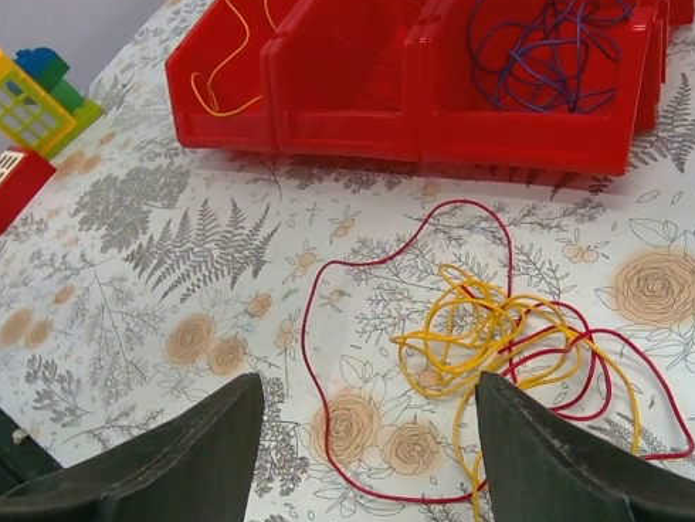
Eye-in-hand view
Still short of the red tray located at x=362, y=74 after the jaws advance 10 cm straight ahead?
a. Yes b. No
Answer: a
